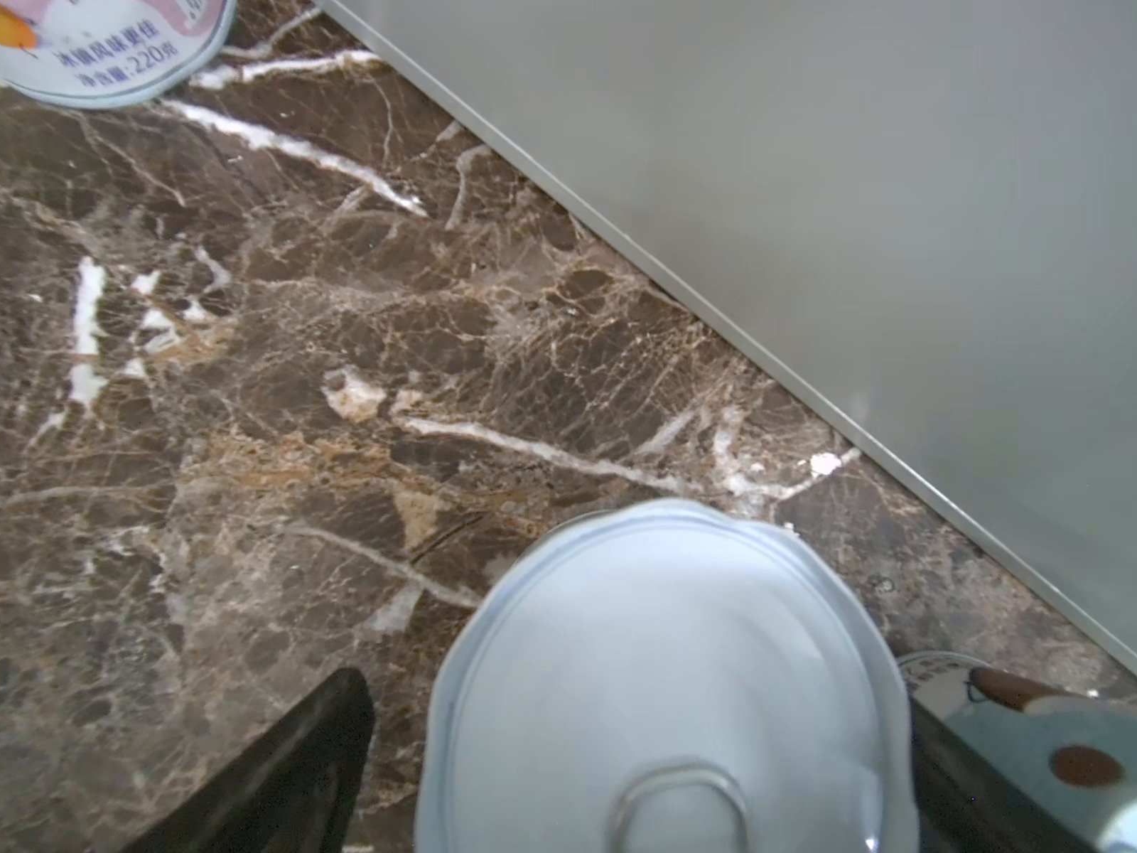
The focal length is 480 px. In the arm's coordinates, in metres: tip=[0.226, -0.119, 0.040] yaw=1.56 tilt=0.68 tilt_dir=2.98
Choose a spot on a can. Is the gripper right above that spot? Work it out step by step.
Can: pixel (90, 55)
Where the gripper would land: (583, 657)
Offset right in the picture ≈ -0.132 m
Offset up in the picture ≈ 0.148 m
Picture right, in the arm's axes = (cos(yaw), sin(yaw)) = (cos(1.56), sin(1.56)) = (0.011, 1.000)
Picture up, in the arm's axes = (-sin(yaw), cos(yaw)) = (-1.000, 0.011)
Move = offset right × picture right + offset up × picture up = -0.132 × (0.011, 1.000) + 0.148 × (-1.000, 0.011) = (-0.149, -0.130) m
Target = tip + move = (0.226, -0.119) + (-0.149, -0.130) = (0.077, -0.249) m
Distance to move = √((-0.149)² + (-0.130)²) = 0.198 m
Lined up (within 0.02 m)? 0.198 ≥ 0.02, so no
